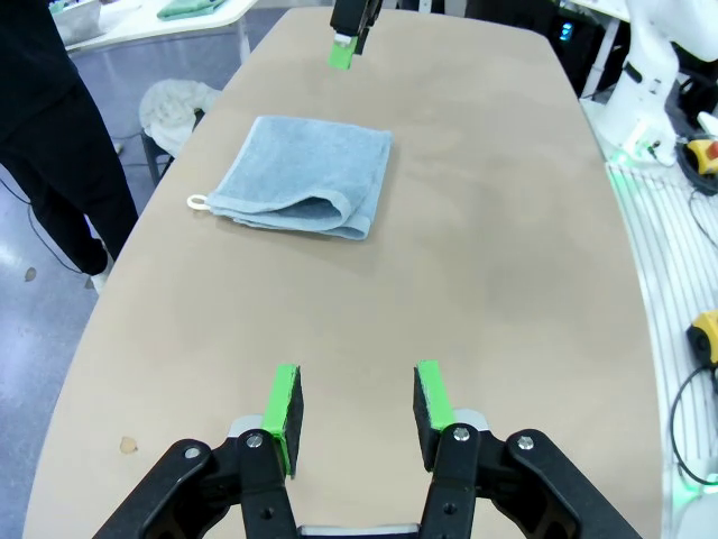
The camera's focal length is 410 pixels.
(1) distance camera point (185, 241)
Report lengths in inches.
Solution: 16.7 inches
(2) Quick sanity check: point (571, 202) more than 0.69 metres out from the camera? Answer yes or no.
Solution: no
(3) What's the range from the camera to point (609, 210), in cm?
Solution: 45.5 centimetres
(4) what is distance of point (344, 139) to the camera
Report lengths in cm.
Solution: 50.9 centimetres
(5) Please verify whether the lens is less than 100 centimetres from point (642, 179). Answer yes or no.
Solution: yes
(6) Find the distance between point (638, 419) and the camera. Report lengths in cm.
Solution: 31.1 centimetres
